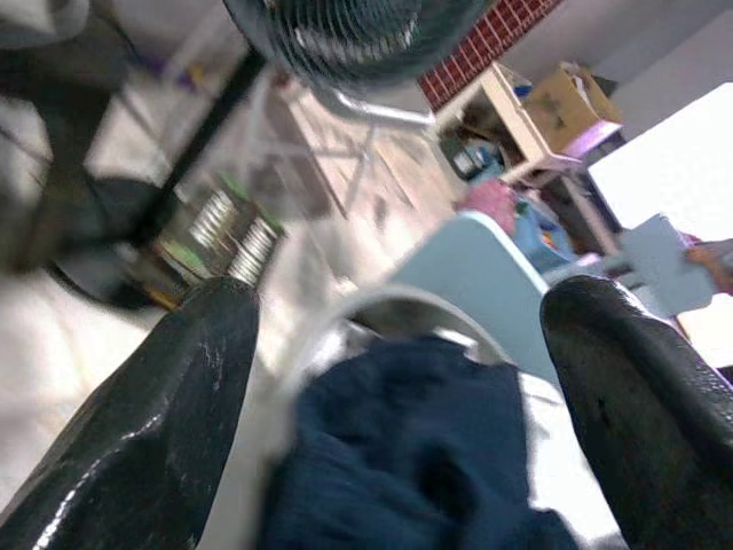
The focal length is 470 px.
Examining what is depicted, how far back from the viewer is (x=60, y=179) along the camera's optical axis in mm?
643

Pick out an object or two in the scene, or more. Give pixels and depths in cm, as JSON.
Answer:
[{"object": "dark blue garment", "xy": [424, 460], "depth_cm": 26.4}]

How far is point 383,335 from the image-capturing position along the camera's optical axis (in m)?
0.449

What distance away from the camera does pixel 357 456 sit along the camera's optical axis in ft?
0.698

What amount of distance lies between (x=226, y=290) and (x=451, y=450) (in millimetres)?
225

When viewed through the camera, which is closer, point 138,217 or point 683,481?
point 683,481

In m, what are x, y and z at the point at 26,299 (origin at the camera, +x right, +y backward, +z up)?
(-0.599, -0.808, -0.044)

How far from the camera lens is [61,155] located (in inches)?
23.37

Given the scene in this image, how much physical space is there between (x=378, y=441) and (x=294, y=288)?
0.922 meters

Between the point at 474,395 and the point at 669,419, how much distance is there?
11.33 inches

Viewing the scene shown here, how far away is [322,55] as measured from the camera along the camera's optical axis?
1.605 ft

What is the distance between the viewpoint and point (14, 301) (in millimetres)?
798

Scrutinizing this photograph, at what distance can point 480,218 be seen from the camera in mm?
497

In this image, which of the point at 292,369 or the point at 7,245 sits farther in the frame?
the point at 7,245

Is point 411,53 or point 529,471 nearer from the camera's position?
point 529,471

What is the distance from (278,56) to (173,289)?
20.83 inches

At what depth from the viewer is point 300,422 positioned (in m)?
0.258

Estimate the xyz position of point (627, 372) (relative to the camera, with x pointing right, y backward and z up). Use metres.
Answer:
(0.040, -0.071, -0.015)
